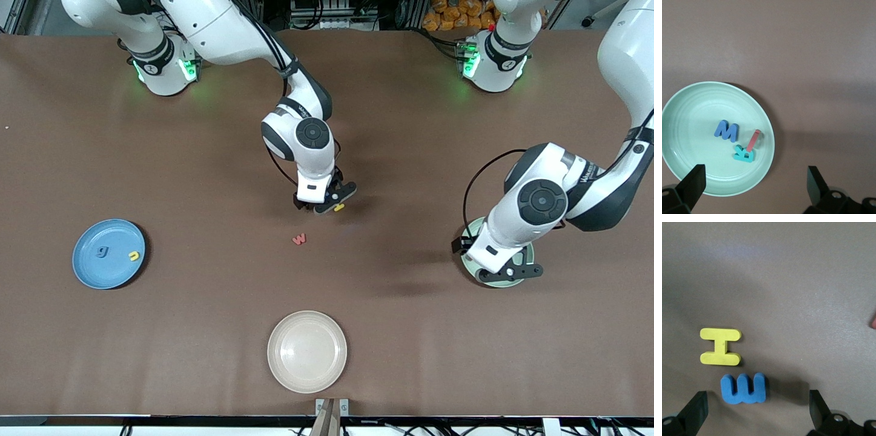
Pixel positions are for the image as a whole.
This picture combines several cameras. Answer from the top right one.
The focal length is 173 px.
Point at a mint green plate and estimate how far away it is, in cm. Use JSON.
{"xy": [677, 120], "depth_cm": 30.2}
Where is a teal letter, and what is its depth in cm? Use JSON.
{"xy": [744, 155], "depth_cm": 29.8}
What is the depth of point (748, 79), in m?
0.286
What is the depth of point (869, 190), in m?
0.298
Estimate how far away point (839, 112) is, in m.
0.280
